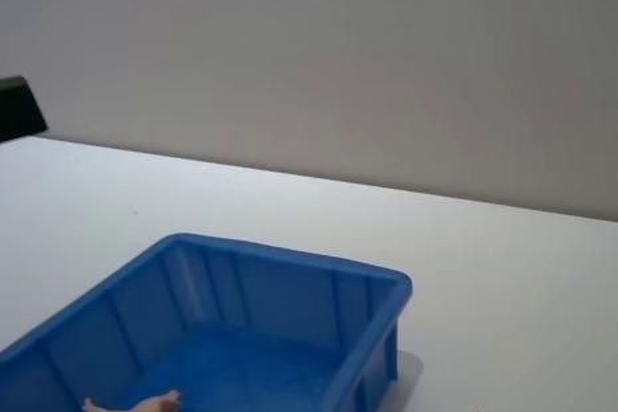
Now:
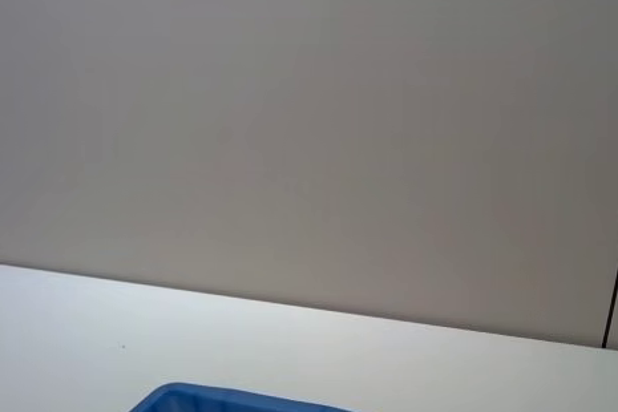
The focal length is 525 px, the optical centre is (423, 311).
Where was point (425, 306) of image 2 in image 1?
[452, 178]
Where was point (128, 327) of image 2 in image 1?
[140, 195]
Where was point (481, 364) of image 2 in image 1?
[511, 238]
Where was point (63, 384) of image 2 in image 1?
[74, 247]
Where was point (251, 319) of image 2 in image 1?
[268, 190]
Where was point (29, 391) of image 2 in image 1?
[41, 252]
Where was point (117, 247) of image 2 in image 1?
[126, 114]
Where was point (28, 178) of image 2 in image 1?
[24, 31]
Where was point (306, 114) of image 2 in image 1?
out of view
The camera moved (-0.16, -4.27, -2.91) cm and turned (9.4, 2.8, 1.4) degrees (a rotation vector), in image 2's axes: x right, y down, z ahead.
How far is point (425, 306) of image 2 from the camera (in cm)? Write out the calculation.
In image 1: (452, 178)
Lens distortion: small
With the camera's turn undone = (452, 178) rotated by (-9.4, -2.8, -1.4) degrees = (424, 267)
Disparity in y = 267 - 306 = -39 px
Pixels from centre = 267 - 311 = -44 px
Depth = (focal length * move down - pixels from centre * move ahead) / disparity = (525 * (-4.27) - (-44) * (-2.91)) / (-39) = (-2241.75 - 128.04) / (-39) = -2369.79 / (-39) = 60.8 cm
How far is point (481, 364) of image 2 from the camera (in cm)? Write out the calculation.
In image 1: (511, 238)
Lens distortion: small
With the camera's turn undone = (511, 238) rotated by (-9.4, -2.8, -1.4) degrees = (483, 323)
Disparity in y = 323 - 364 = -41 px
Pixels from centre = 323 - 311 = 12 px
Depth = (focal length * move down - pixels from centre * move ahead) / disparity = (525 * (-4.27) - 12 * (-2.91)) / (-41) = (-2241.75 - (-34.92)) / (-41) = -2206.83 / (-41) = 53.8 cm
